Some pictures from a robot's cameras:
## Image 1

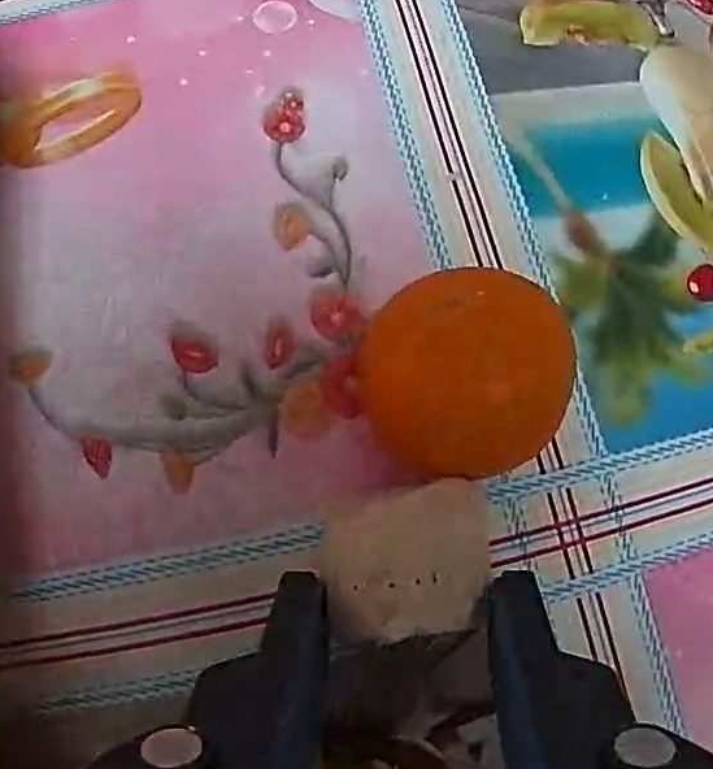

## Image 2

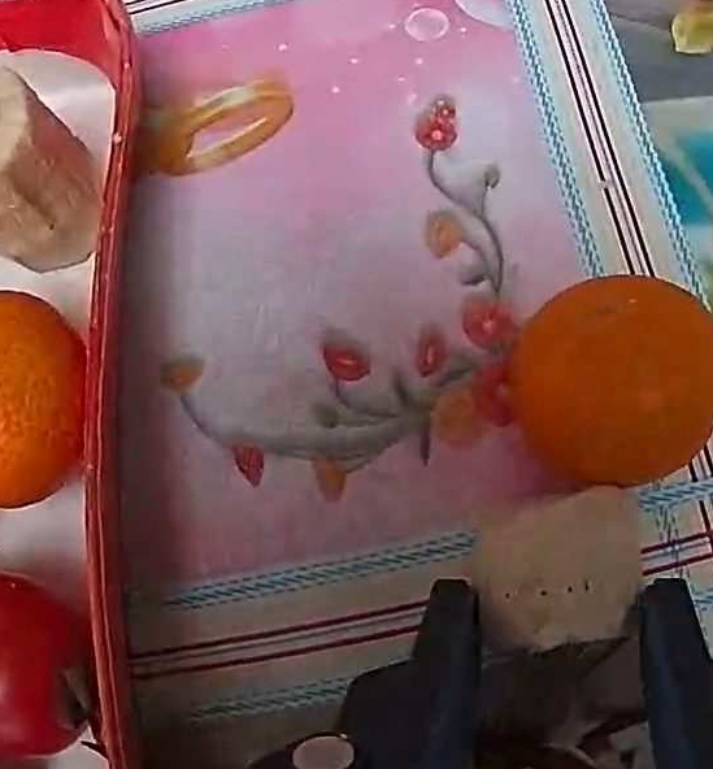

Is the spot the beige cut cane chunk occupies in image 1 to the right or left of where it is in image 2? left
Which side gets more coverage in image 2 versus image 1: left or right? left
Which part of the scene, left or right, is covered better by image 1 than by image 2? right
